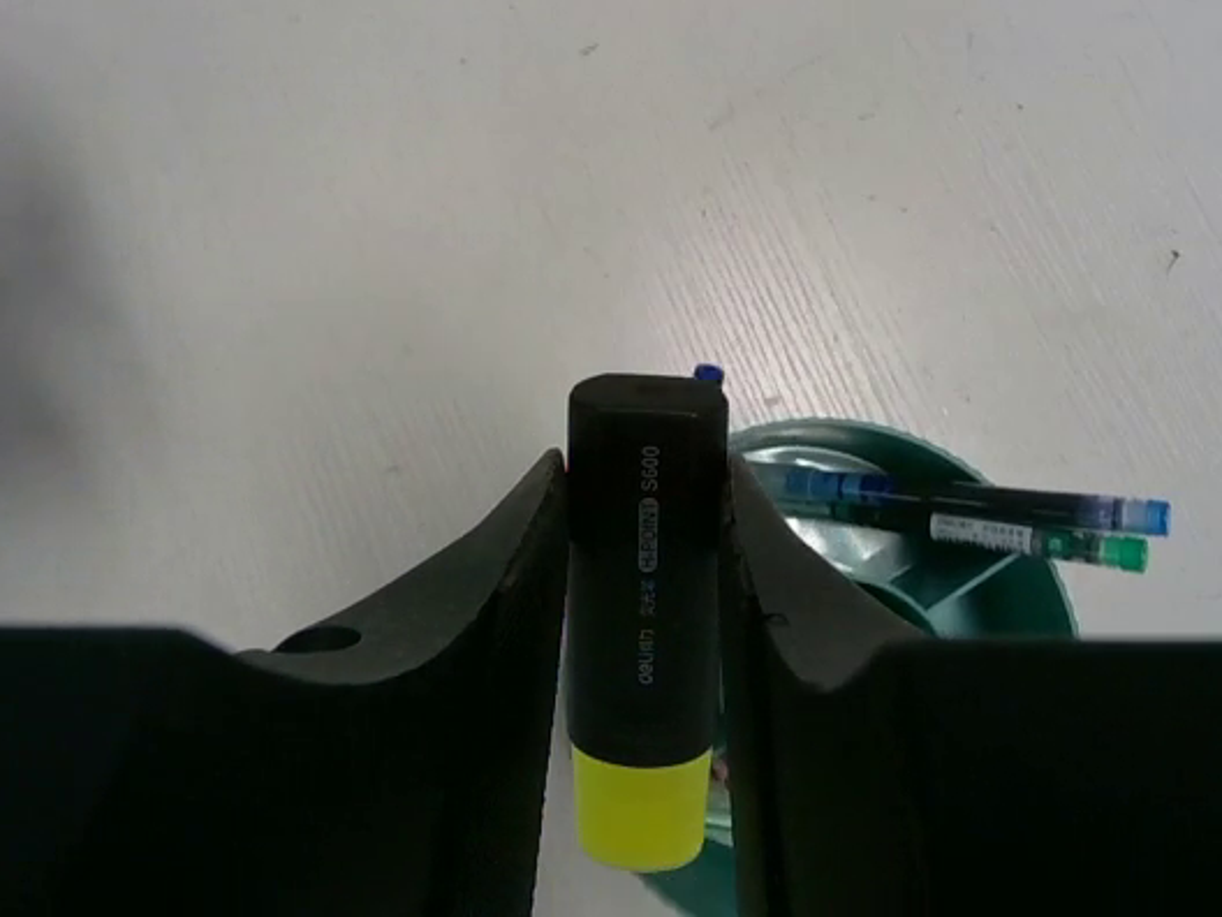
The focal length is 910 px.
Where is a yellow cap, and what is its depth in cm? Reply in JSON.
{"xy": [642, 813], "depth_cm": 15.3}
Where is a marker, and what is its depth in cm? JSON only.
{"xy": [646, 436], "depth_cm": 13.6}
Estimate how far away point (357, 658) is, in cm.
6.9
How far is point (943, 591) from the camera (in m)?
0.268
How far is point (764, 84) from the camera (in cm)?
38.6
